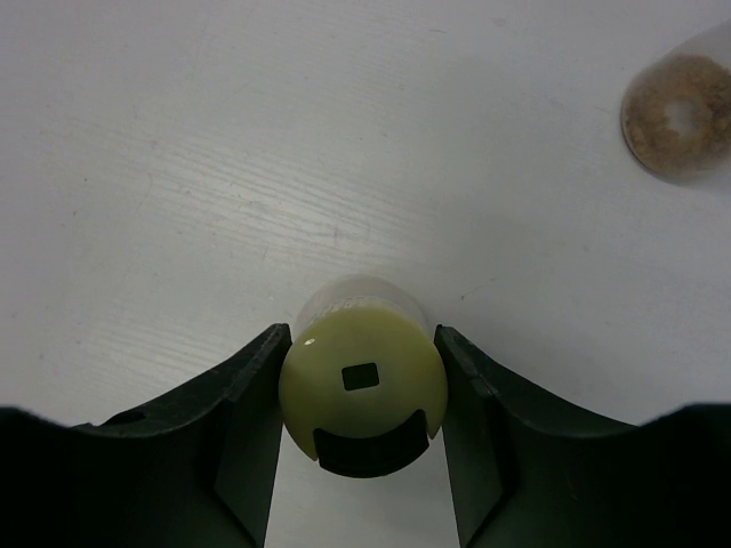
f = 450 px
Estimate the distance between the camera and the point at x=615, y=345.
22.7 cm

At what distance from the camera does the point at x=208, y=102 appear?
22.7 cm

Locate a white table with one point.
x=173, y=137

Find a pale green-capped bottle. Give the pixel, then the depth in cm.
x=363, y=378, 11.6 cm

